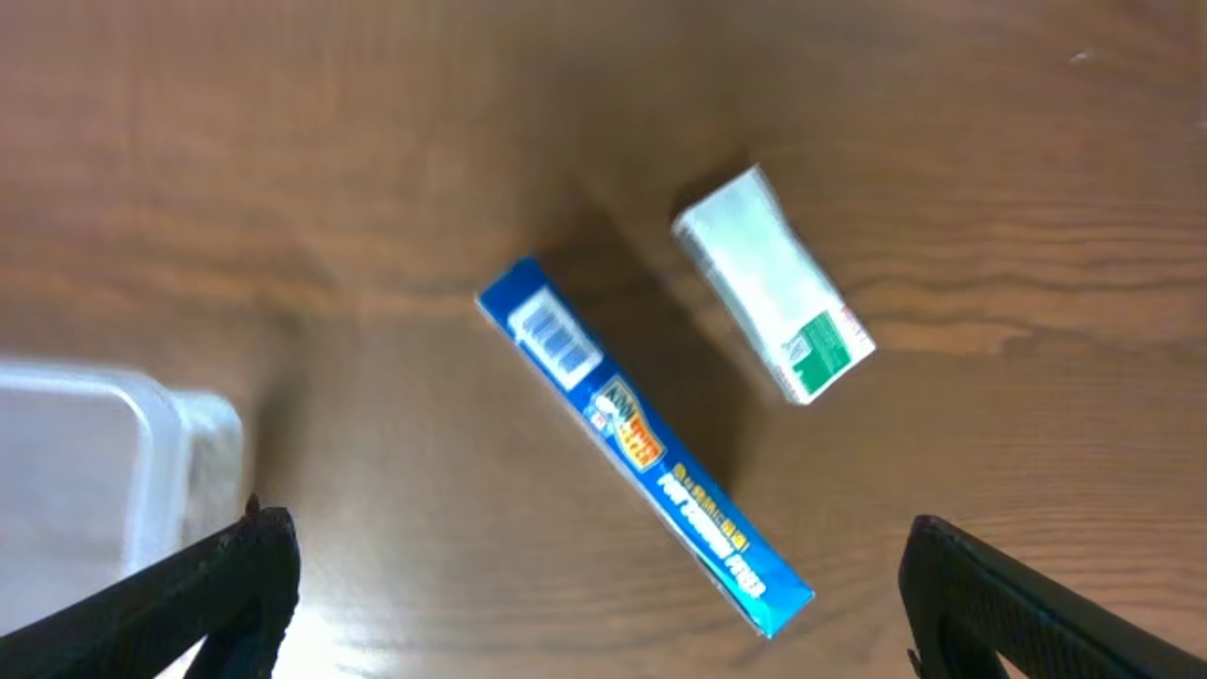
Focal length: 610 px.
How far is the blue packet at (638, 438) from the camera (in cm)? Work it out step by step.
Actual size ≈ 16.6 cm
Edges: (502, 277), (790, 617)
Size in the image = sqrt((790 - 502)^2 + (617 - 277)^2) = 446 px
Distance = focal length * actual size / size in the image = 610 * 16.6 / 446 = 22.7 cm
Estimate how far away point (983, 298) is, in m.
0.375
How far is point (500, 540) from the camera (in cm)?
31.1
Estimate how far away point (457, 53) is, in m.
0.329
